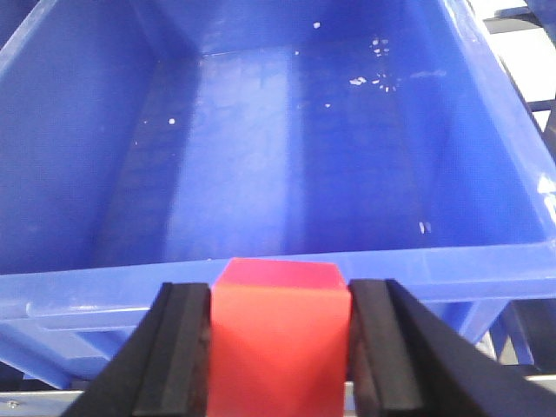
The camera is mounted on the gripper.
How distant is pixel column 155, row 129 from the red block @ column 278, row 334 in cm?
About 45.3cm.
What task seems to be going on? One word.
Placing
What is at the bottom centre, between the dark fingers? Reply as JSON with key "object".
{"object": "red block"}
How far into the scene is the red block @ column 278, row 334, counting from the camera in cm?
About 9.9cm.
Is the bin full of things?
No, the bin is empty.
